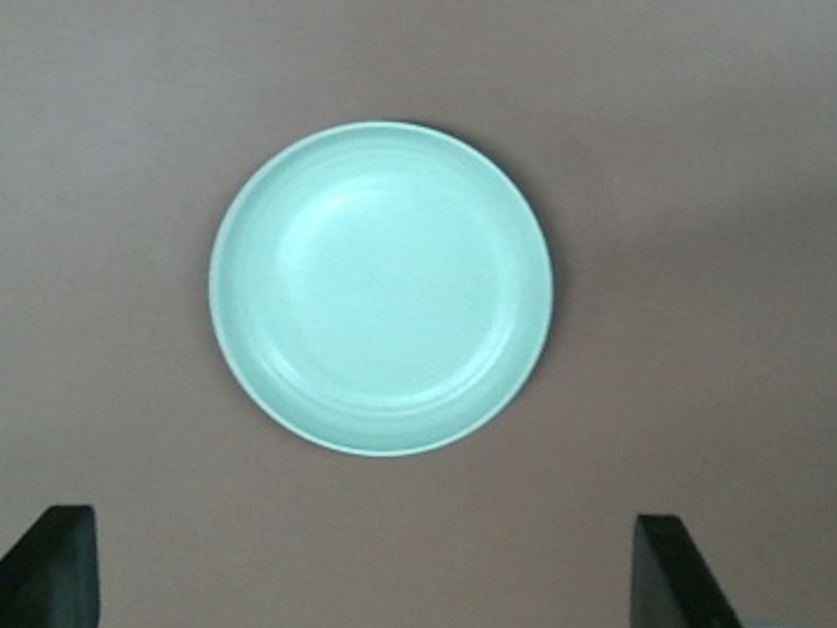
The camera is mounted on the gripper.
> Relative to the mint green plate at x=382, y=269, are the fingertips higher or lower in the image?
Lower.
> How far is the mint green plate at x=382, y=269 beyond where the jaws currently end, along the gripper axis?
Approx. 39.1 centimetres.
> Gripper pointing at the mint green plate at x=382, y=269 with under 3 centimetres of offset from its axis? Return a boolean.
true
